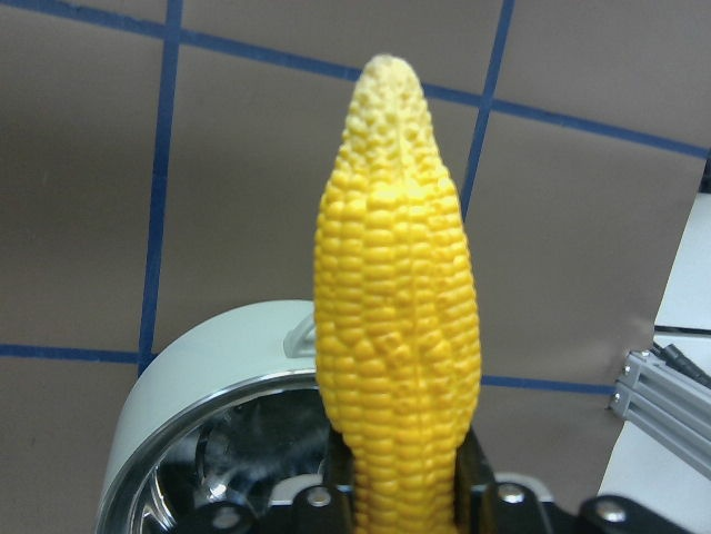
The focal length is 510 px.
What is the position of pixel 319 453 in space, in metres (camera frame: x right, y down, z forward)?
(-0.033, 0.151, 0.416)

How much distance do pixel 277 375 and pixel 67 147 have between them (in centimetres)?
21.4

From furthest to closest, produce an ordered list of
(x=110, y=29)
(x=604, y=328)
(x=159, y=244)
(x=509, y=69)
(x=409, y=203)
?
(x=604, y=328) > (x=509, y=69) > (x=159, y=244) > (x=110, y=29) > (x=409, y=203)

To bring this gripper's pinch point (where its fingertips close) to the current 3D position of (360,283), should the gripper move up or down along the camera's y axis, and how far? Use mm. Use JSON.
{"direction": "up", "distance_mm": 54}

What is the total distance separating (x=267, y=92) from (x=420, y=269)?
0.289m

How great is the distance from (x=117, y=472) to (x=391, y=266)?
24.6 cm

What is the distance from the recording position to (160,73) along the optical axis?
0.352 meters

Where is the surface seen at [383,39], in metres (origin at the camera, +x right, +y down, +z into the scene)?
(0.017, -0.168, 0.382)

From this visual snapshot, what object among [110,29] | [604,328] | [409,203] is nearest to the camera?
[409,203]

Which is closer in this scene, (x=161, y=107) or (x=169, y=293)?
(x=161, y=107)

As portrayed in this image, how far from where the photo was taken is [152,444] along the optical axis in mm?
286

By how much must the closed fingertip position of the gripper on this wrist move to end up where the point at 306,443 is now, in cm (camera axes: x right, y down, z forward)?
(-5.5, 8.3, 25.1)

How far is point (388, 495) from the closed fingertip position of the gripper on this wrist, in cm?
3.1

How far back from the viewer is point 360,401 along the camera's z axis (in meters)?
0.129

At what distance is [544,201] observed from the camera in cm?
44.9

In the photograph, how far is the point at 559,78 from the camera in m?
0.423

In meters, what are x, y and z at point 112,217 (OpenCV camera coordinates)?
(-0.177, -0.035, 0.367)

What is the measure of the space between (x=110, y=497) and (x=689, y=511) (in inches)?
25.23

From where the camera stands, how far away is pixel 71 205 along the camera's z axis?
35.8cm

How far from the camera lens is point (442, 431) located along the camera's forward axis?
5.08 inches

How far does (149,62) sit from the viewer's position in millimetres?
348

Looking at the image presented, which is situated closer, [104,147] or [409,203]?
[409,203]

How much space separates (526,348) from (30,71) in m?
0.449

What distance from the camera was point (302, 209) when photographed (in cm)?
39.9

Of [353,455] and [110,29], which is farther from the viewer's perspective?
[110,29]

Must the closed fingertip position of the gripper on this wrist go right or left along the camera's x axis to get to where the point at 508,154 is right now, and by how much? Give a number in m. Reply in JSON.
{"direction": "right", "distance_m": 0.112}

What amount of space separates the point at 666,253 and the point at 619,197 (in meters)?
0.083
